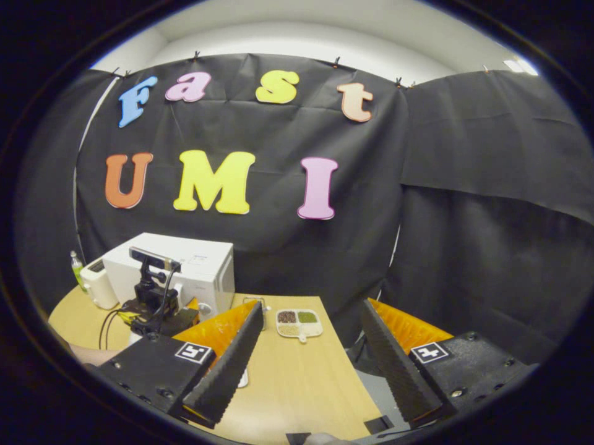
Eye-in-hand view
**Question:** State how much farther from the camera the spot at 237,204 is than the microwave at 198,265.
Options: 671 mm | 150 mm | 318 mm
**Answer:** 318 mm

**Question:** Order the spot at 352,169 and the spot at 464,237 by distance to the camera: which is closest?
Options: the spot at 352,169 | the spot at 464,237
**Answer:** the spot at 464,237

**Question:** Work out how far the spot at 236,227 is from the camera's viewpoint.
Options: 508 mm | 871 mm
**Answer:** 871 mm

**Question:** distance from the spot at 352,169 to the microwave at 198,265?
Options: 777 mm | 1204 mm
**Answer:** 777 mm

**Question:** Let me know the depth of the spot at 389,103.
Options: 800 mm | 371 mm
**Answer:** 800 mm

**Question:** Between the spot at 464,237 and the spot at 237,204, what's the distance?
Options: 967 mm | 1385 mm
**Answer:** 967 mm

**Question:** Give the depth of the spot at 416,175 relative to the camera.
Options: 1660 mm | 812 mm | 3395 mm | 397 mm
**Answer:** 812 mm

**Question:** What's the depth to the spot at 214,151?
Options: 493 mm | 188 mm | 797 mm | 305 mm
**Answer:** 797 mm

